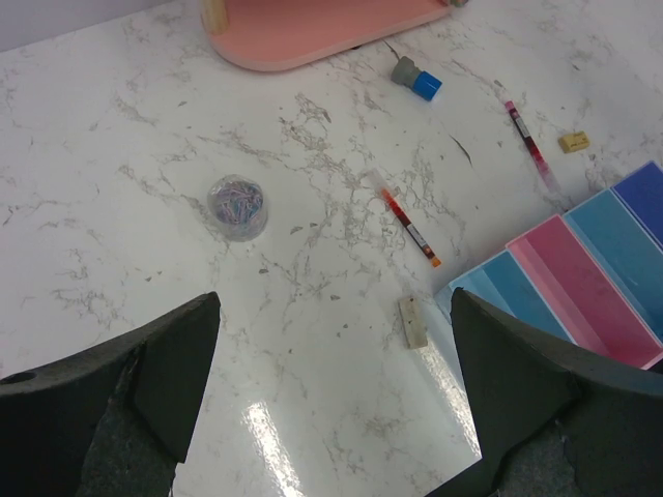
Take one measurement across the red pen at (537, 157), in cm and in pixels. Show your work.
Actual size: about 13.8 cm
Edges: (506, 103), (556, 191)
Size in the image = sqrt((556 - 506)^2 + (191 - 103)^2) = 101 px
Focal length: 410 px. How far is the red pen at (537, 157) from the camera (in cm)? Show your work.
Distance = focal length * actual size / size in the image = 410 * 13.8 / 101 = 56.0 cm
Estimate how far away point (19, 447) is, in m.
0.06
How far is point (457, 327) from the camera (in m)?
0.14
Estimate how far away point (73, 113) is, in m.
0.50
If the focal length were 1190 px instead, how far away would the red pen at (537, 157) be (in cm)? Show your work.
Distance = focal length * actual size / size in the image = 1190 * 13.8 / 101 = 162.6 cm
